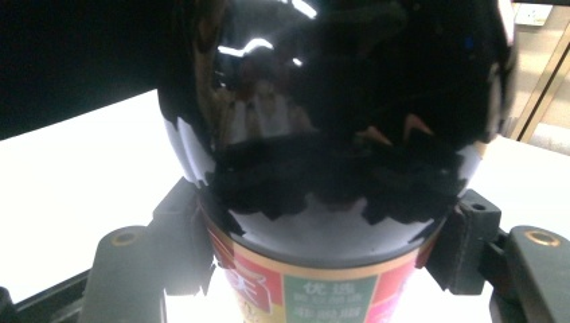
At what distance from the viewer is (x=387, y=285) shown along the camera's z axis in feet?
0.208

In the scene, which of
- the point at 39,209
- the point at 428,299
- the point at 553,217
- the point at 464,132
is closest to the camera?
the point at 464,132

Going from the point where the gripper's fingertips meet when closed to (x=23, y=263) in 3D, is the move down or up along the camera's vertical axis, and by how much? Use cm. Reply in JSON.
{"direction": "down", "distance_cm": 6.5}

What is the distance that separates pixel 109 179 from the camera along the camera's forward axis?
0.275 m

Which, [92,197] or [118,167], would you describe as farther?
[118,167]

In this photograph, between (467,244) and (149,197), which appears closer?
(467,244)

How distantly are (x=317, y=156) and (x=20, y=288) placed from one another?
0.242 m

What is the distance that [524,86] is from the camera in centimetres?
115.1

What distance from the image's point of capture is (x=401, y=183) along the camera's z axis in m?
0.045

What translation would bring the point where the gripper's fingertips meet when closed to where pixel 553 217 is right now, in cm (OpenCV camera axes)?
(19.6, 3.6, 10.8)

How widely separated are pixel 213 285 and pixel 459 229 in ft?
0.512

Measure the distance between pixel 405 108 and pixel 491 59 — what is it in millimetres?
14

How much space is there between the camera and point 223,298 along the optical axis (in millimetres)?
179

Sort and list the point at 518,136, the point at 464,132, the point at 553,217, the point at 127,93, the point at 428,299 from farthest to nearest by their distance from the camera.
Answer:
the point at 518,136 > the point at 127,93 > the point at 553,217 > the point at 428,299 > the point at 464,132

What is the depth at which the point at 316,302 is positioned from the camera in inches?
2.51

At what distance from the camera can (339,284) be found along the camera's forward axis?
5.9cm

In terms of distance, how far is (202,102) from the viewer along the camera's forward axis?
1.79 inches

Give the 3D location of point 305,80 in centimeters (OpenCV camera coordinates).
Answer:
(0.3, -1.1, 3.8)

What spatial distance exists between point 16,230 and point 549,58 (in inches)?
59.19

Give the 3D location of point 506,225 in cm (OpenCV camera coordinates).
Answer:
(16.6, 4.8, 21.6)

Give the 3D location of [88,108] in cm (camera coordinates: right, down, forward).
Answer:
(-27.4, -7.4, 40.5)

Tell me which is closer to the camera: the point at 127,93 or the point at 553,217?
the point at 553,217

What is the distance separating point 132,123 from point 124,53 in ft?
0.434

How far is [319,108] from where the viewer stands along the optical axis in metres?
0.039

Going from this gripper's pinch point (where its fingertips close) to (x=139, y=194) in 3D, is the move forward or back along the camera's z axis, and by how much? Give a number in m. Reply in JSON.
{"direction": "forward", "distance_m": 0.145}

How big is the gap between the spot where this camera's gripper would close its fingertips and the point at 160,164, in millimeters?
224
